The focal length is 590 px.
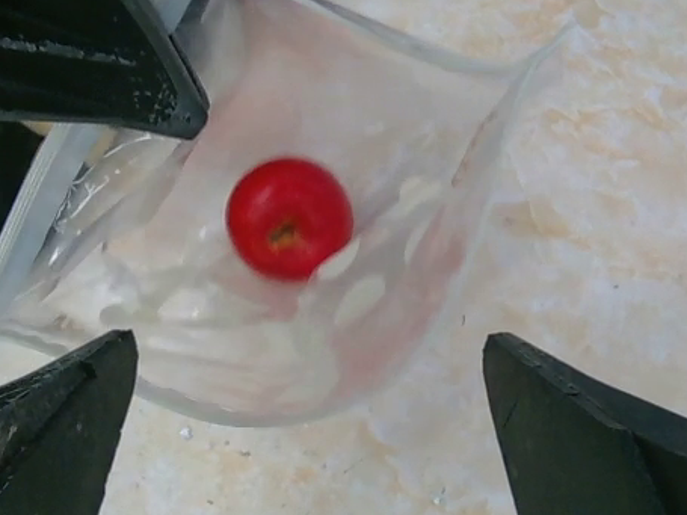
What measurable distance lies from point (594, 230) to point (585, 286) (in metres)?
0.044

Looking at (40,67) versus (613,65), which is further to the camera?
(613,65)

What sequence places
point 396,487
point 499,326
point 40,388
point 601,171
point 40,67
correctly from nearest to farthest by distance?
point 40,388 < point 40,67 < point 396,487 < point 499,326 < point 601,171

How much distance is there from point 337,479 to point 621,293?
0.235 metres

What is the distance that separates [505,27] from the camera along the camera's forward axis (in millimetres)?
491

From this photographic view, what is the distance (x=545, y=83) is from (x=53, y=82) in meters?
0.407

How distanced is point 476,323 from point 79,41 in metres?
0.328

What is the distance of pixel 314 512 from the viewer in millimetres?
383

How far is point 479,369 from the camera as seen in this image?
0.408 m

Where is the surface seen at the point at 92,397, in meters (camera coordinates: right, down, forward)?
(-0.050, 0.028, 0.117)

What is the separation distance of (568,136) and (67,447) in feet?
1.436

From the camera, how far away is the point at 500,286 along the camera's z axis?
1.395 feet

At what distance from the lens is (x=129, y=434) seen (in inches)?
15.80

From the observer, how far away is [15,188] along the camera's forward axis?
40.3 centimetres

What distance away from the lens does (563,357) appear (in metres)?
0.408

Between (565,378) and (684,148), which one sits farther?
(684,148)

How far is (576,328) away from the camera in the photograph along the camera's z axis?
0.414 m

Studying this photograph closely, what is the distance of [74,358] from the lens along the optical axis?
0.115 m

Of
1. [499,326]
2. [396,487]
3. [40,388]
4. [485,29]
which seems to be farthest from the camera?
[485,29]

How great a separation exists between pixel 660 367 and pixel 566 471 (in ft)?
1.158

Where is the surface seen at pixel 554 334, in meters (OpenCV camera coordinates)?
(0.146, 0.053, 0.413)

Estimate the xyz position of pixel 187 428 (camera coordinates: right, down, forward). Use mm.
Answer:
(-107, 117, 401)

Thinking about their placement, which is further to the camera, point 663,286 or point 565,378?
point 663,286
